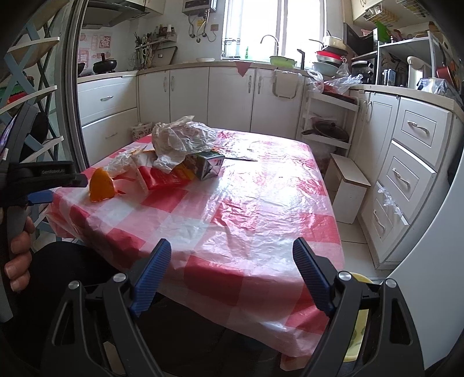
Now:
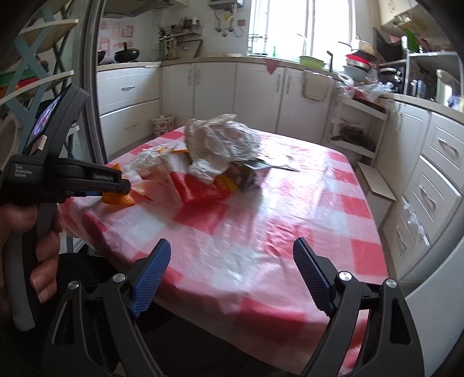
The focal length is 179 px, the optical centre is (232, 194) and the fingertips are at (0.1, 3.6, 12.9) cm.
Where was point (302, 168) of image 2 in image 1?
[259, 157]
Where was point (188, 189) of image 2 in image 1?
[153, 179]
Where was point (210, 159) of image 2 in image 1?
[171, 154]
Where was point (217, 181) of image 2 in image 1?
[178, 172]
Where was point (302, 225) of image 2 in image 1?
[251, 202]
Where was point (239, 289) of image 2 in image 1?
[187, 249]
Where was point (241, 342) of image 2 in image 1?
[196, 304]
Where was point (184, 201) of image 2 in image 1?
[149, 188]
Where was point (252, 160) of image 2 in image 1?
[206, 152]
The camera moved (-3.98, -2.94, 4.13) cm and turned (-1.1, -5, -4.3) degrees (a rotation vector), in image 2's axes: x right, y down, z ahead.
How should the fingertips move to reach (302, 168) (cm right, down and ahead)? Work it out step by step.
Same point in image 1: (259, 157)
Lens distortion: too large to triangulate
Depth ≈ 34.1 cm
Right of the camera ≈ 14.2 cm
Down from the camera ≈ -5.4 cm
From the fingertips = (right, down, depth) − fingertips = (14.2, -5.4, 34.1) − (0.1, 3.6, 12.9) = (14.1, -9.0, 21.2) cm
Would the fingertips close on that exact spot? no
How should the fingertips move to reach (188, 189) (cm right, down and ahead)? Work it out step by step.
Same point in image 1: (153, 179)
Lens distortion: too large to triangulate
Depth ≈ 20.9 cm
Right of the camera = (x − centre x) × depth / focal length = (188 − 232) × 20.9 / 179 = -5.1 cm
Down from the camera = (y − centre y) × depth / focal length = (189 − 194) × 20.9 / 179 = -0.6 cm
From the fingertips = (right, down, depth) − fingertips = (-5.1, -0.6, 20.9) − (0.1, 3.6, 12.9) = (-5.2, -4.2, 8.0) cm
Would the fingertips close on that exact spot? no
